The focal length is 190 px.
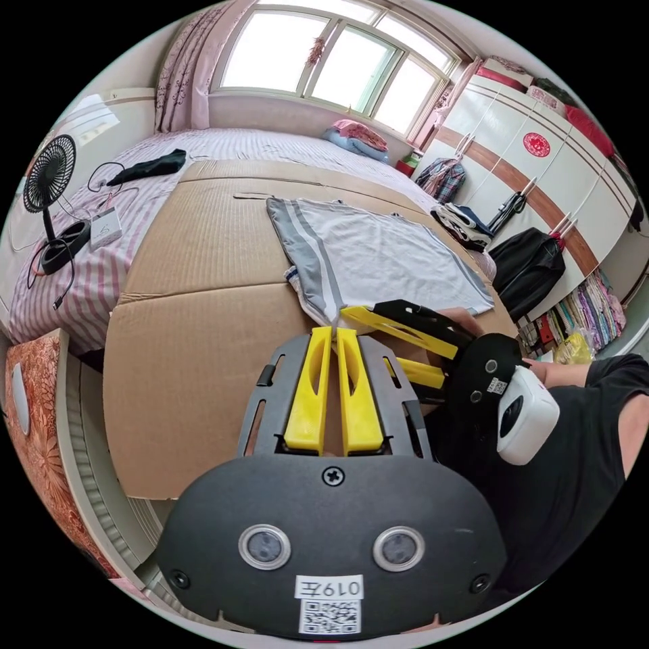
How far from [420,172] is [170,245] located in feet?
9.805

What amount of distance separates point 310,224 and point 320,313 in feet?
0.806

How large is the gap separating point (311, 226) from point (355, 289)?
0.184 meters

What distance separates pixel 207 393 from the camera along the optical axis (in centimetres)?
17.8

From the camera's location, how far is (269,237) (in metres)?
0.335

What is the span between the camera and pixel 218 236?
30.0cm

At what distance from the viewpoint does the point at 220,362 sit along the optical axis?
0.199m

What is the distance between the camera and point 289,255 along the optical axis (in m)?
0.304

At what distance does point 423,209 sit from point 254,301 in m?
1.210

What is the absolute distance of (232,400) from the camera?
185 millimetres

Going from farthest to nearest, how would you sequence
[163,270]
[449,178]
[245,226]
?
[449,178]
[245,226]
[163,270]

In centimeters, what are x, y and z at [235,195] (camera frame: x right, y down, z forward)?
(-23.9, -34.7, 39.4)

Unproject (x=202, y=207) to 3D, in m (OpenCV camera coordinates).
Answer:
(-0.292, -0.282, 0.336)

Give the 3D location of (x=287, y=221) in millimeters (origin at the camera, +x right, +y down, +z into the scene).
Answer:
(-86, -234, 376)

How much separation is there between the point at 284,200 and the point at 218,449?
501 mm

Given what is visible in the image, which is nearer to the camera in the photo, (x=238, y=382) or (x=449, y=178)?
(x=238, y=382)

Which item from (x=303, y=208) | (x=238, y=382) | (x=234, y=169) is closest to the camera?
(x=238, y=382)

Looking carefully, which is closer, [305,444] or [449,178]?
[305,444]

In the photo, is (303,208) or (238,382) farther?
(303,208)

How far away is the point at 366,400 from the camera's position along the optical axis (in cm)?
7.6

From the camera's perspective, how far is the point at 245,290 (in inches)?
10.16

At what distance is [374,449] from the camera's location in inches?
2.38

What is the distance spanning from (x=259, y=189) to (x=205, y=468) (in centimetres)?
62.6
